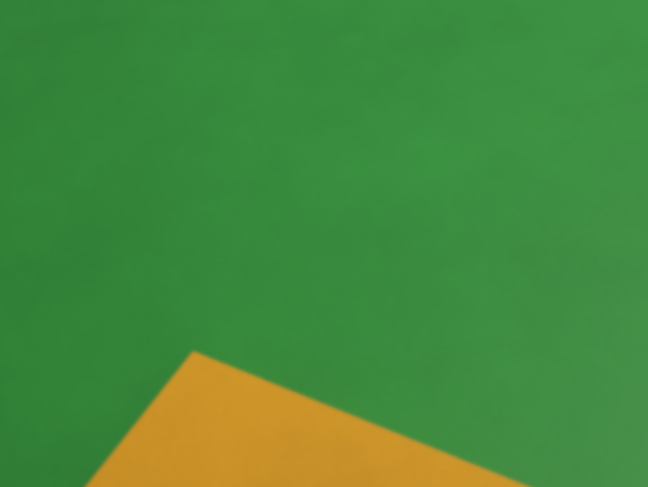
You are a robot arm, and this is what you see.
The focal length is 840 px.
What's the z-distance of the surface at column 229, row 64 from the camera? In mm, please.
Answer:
227 millimetres.
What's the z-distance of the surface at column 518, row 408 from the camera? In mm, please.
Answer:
141 millimetres.
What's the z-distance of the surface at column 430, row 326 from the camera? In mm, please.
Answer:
155 millimetres.
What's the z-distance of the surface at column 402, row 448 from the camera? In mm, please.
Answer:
130 millimetres.
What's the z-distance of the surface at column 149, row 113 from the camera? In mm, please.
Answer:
213 millimetres.
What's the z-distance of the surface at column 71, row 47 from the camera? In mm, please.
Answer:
241 millimetres.
